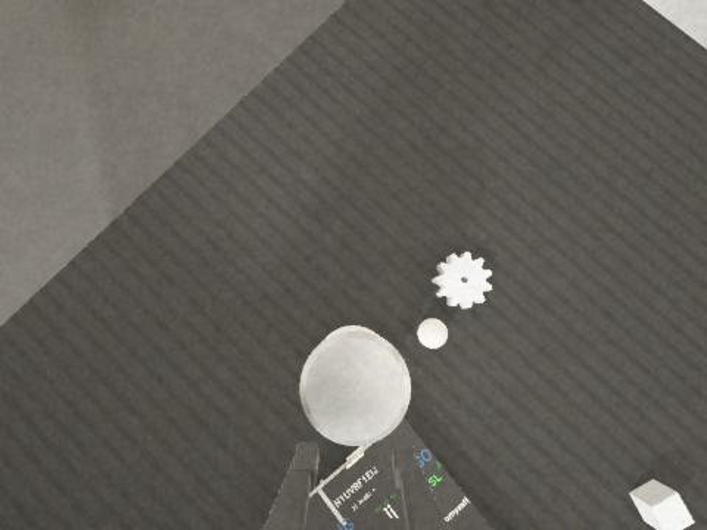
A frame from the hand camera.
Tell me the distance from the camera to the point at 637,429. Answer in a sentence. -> In this image, the depth of the point at 637,429 is roughly 32.7 cm.
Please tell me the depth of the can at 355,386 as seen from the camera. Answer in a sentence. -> In this image, the depth of the can at 355,386 is roughly 21.1 cm.
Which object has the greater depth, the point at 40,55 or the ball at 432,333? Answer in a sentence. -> Looking at the point at 40,55 and the ball at 432,333, the one further back is the point at 40,55.
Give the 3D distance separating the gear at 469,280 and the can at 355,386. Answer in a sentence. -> Between the gear at 469,280 and the can at 355,386, the distance is 16.6 cm.
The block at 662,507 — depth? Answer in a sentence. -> Seen from the camera, the block at 662,507 lies at a depth of 29.5 cm.
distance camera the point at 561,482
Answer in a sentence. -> The point at 561,482 has a depth from the camera of 32.0 cm.
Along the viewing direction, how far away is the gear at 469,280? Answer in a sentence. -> The image puts the gear at 469,280 at a depth of 32.8 cm.
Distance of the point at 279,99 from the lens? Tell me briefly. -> The scene depth at the point at 279,99 is 36.6 cm.
